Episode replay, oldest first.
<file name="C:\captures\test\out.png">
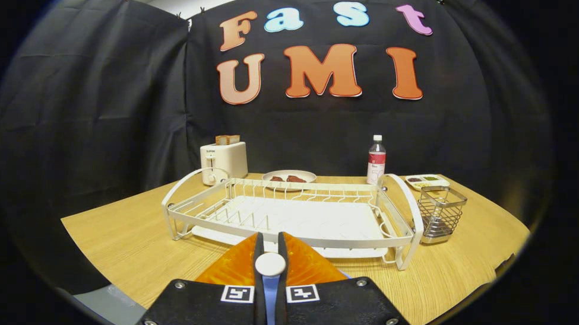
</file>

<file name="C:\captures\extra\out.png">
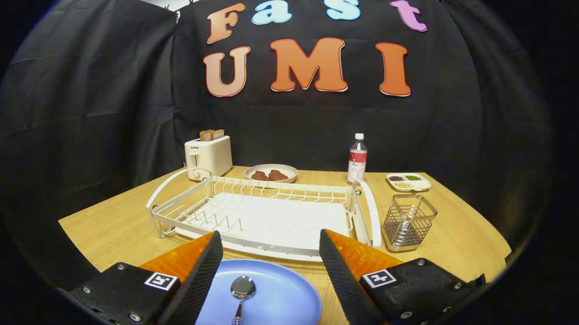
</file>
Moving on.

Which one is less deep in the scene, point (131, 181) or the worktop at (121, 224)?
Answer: worktop at (121, 224)
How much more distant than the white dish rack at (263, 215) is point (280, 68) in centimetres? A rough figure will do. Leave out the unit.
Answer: 37
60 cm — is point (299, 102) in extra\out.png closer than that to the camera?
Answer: No
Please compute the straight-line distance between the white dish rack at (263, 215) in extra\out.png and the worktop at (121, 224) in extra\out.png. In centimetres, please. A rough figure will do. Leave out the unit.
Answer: 38
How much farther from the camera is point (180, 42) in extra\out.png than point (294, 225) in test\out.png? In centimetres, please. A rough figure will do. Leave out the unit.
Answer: 52
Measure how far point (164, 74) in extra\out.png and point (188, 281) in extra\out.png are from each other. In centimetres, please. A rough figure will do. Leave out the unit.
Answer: 135
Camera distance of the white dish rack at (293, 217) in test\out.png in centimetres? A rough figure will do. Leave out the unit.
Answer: 40
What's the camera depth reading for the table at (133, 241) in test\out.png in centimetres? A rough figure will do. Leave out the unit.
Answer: 26
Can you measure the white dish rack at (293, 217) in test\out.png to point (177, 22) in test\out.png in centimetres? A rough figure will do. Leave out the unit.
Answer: 161
